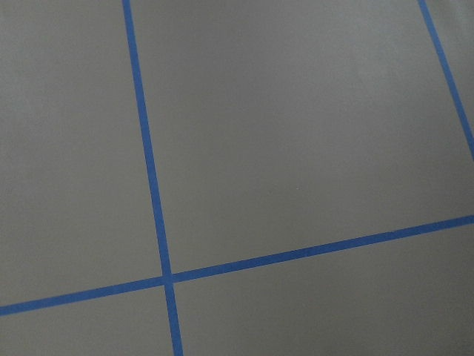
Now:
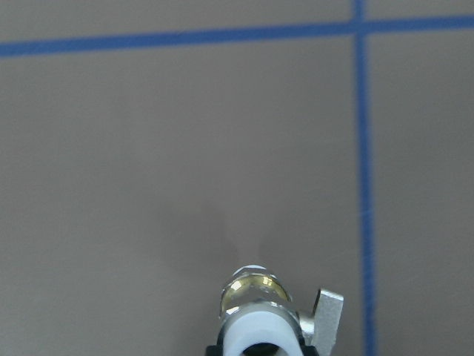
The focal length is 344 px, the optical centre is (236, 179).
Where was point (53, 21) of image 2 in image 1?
[293, 236]
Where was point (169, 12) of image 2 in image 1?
[362, 228]
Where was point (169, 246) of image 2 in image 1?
out of view
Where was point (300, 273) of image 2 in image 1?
out of view
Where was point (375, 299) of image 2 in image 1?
out of view
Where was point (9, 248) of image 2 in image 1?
out of view
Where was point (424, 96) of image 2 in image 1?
out of view
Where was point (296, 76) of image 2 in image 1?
[441, 263]
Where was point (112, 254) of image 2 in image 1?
out of view
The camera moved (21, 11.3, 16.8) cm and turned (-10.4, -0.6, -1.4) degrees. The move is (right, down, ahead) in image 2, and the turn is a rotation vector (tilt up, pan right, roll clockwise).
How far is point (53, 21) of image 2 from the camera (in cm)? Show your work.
Match in image 1: (293, 236)
Lens distortion: small
Without the rotation = (293, 236) rotated by (10.4, 0.6, 1.4) degrees = (295, 174)
Shift in x = 295 − 53 = 242 px
Pixels from centre = 295 − 236 = 59 px
Depth = (focal length × move right − pixels from centre × move ahead) ÷ shift = (344 × 21 − 59 × 16.8) ÷ 242 = (7224 − 991.2) ÷ 242 = 6232.8 ÷ 242 = 25.8 cm
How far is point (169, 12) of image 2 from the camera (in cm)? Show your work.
Match in image 1: (362, 228)
Lens distortion: small
Without the rotation = (362, 228) rotated by (10.4, 0.6, 1.4) degrees = (364, 168)
Shift in x = 364 − 169 = 195 px
Pixels from centre = 364 − 236 = 128 px
Depth = (focal length × move right − pixels from centre × move ahead) ÷ shift = (344 × 21 − 128 × 16.8) ÷ 195 = (7224 − 2150.4) ÷ 195 = 5073.6 ÷ 195 = 26.0 cm
